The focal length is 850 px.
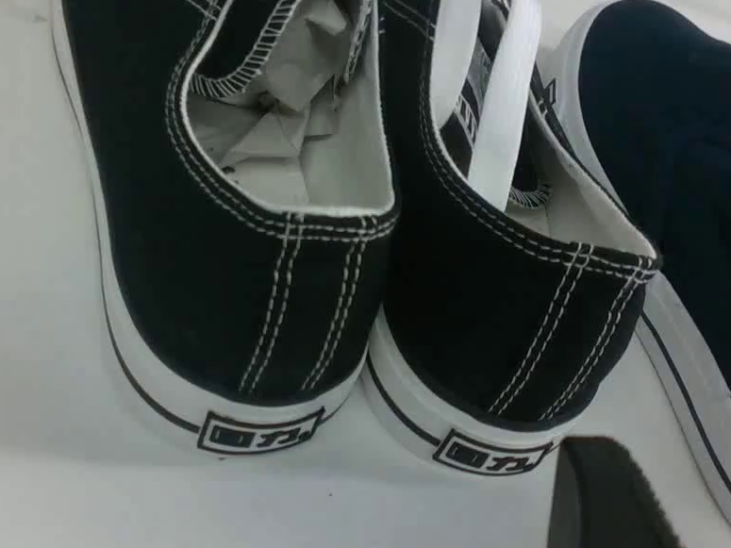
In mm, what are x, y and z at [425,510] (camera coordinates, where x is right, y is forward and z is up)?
(16, 220, -62)

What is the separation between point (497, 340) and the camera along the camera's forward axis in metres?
0.200

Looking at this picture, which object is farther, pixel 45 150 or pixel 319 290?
pixel 45 150

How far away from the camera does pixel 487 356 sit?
20.3 cm

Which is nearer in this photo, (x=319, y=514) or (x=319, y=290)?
(x=319, y=290)

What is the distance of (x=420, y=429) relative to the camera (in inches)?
8.88

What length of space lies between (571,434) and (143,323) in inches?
5.15

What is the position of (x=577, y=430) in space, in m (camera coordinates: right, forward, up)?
(0.064, 0.257, -0.047)

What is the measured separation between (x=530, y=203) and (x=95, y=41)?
13.4cm

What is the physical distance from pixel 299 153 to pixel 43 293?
10.2 centimetres

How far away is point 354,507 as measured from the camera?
8.43 inches

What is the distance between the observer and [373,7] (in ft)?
0.756

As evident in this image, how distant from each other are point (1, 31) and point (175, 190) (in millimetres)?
156

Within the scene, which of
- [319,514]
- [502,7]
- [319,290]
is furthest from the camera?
[502,7]

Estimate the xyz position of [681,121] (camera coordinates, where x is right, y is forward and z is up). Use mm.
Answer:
(115, 312, 55)

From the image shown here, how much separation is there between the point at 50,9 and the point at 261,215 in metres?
0.196

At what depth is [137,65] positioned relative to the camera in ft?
0.734

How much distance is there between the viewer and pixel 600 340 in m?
0.195

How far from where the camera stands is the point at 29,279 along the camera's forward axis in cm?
23.0

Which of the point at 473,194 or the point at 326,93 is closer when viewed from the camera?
the point at 473,194

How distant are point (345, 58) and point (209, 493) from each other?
130 mm

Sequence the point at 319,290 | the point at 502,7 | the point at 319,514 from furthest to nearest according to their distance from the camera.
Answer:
the point at 502,7 → the point at 319,514 → the point at 319,290

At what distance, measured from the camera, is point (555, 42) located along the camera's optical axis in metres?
0.432
